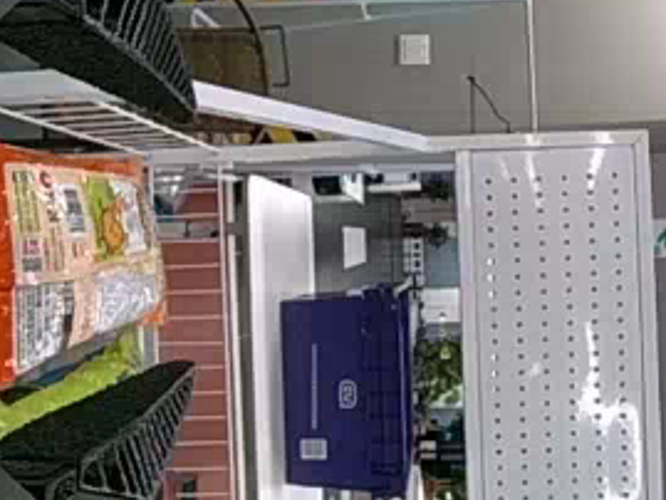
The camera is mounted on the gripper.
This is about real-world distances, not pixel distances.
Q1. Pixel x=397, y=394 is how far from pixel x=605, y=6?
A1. 1.75 m

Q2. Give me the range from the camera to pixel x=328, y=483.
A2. 1.43 m

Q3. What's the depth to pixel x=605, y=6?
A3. 2.00 m

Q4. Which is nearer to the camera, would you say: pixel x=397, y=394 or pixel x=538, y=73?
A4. pixel x=397, y=394

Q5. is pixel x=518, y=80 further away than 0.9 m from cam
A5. yes

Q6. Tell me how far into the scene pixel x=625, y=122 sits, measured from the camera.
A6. 2.00 m

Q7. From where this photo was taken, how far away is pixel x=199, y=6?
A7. 2.20 m

